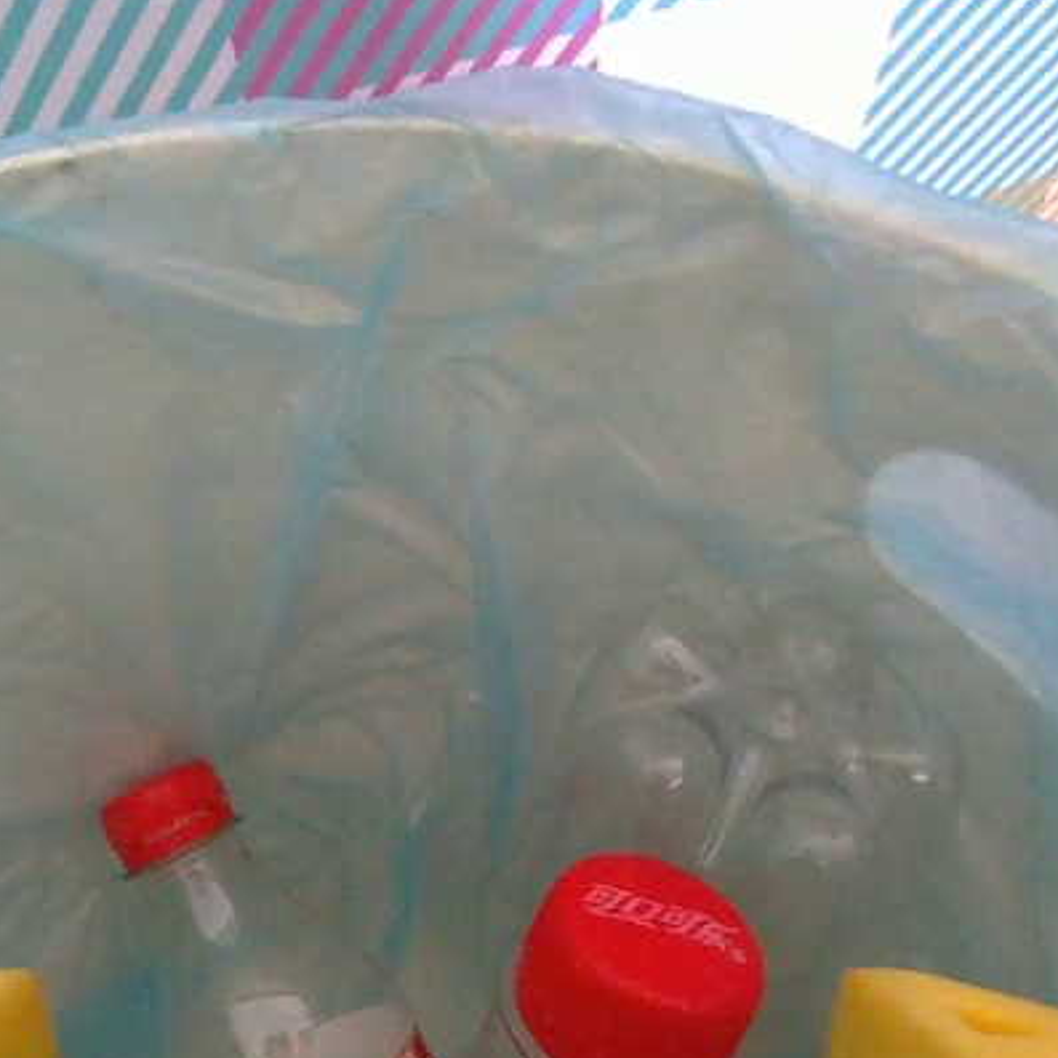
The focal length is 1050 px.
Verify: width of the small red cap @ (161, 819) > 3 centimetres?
No

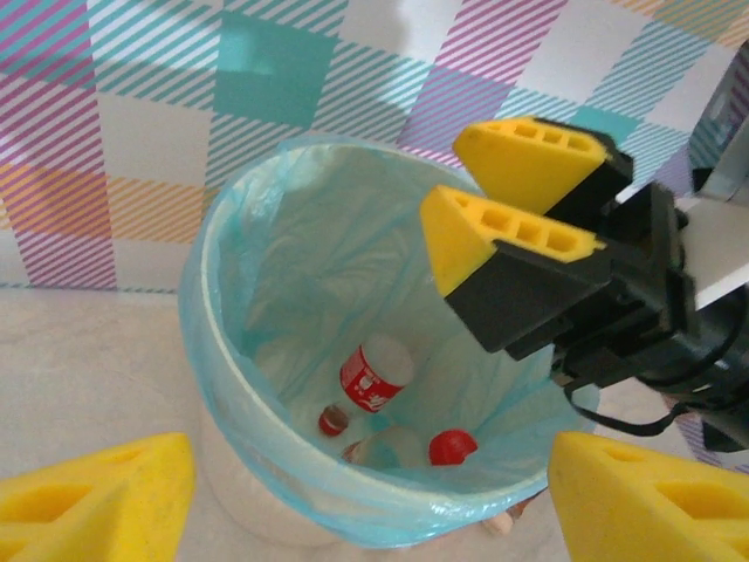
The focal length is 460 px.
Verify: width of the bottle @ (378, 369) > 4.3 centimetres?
Yes

